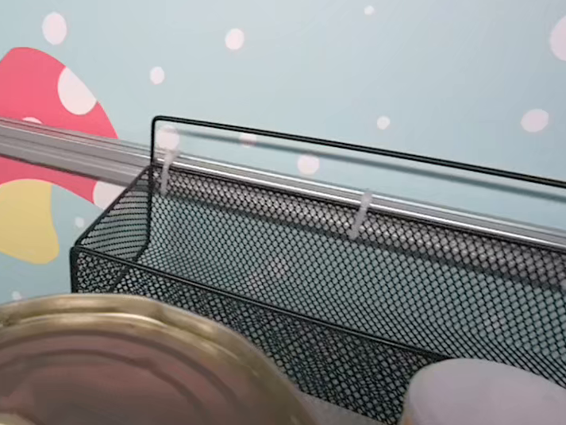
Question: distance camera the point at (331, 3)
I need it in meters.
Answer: The depth is 0.477 meters.

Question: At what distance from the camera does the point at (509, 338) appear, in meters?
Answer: 0.498 meters or so.

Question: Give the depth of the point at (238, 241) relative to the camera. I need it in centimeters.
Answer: About 50.6 centimeters from the camera.

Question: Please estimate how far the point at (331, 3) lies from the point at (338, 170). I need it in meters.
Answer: Around 0.124 meters.

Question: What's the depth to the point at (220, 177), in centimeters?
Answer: 48.2 centimeters or so.

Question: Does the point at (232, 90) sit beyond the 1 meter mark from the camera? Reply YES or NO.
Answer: NO

